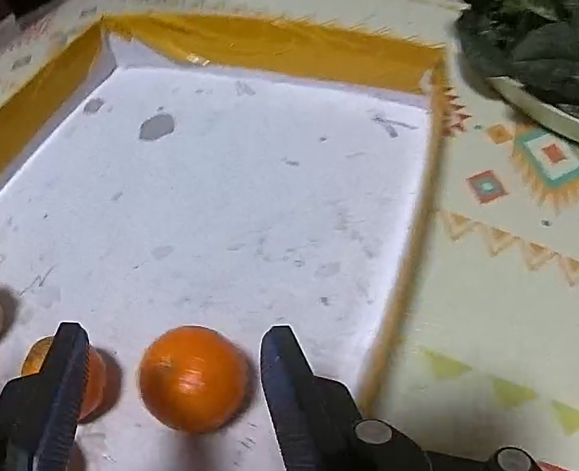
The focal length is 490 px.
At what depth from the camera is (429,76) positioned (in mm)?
253

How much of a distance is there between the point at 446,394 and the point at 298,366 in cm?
10.0

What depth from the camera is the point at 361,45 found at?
10.18 inches

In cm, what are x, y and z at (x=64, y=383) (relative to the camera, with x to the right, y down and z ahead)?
(-4.4, 3.1, 8.9)

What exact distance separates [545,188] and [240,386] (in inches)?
7.35

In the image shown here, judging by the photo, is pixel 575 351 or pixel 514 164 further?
pixel 514 164

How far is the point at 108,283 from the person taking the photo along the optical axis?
0.21 meters

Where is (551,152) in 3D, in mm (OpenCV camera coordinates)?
(154, -44, 252)

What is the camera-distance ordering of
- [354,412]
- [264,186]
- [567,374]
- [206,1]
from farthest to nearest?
[206,1], [264,186], [567,374], [354,412]

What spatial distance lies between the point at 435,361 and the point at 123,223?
0.16 metres

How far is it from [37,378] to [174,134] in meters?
0.20

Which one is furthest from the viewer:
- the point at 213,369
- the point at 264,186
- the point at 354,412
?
the point at 264,186

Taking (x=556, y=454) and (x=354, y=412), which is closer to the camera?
(x=354, y=412)

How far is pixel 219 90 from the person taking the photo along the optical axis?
29.3cm

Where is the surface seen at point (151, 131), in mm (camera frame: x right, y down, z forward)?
(-80, -62, 275)

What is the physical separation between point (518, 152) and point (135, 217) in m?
0.21

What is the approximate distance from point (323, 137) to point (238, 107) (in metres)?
0.06

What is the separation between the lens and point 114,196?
0.24 meters

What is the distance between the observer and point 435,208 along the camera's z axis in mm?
233

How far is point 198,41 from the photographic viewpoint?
29.2 cm

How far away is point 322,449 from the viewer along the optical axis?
0.08 meters

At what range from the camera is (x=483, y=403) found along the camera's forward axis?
173mm

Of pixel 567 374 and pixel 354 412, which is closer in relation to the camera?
pixel 354 412
